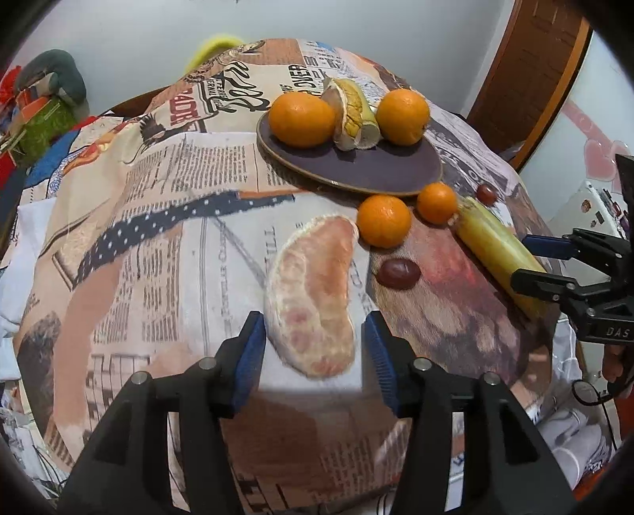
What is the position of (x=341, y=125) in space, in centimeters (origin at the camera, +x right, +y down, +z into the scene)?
(2.1, -11.5, 19.4)

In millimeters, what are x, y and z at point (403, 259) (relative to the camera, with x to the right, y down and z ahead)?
(53, 2, 146)

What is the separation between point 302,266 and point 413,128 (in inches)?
7.65

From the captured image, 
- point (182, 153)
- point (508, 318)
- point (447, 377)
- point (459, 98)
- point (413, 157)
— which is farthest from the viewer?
point (459, 98)

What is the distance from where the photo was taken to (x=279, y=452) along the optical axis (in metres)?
0.088

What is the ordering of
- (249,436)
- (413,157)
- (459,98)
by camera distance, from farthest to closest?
(459,98), (413,157), (249,436)

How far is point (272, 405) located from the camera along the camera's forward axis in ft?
0.326

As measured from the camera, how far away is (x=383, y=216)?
0.147 meters

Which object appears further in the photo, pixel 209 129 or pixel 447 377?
pixel 209 129

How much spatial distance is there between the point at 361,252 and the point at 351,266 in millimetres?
14

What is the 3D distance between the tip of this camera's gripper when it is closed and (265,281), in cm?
3.6

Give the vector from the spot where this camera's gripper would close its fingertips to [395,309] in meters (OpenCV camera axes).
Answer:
(0.045, -0.004, 0.004)

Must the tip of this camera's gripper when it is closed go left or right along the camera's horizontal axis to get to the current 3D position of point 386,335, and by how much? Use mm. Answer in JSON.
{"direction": "right", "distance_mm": 29}

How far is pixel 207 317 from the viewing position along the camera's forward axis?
119 millimetres

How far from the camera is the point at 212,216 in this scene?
0.497ft

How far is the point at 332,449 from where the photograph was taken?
0.092 meters

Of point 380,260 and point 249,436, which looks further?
point 380,260

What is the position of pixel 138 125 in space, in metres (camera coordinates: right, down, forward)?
(-0.229, -0.166, 0.214)

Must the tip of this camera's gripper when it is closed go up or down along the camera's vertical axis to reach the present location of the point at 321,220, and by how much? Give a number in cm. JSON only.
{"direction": "up", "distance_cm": 5.7}

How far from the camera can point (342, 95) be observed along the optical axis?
0.195m

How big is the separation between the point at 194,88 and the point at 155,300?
0.331 m

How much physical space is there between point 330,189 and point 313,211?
3.1 cm

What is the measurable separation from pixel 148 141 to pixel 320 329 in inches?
10.50

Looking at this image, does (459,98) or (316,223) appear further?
(459,98)

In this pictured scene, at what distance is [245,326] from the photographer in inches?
4.03

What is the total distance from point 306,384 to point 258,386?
0.023m

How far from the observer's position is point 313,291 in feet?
0.387
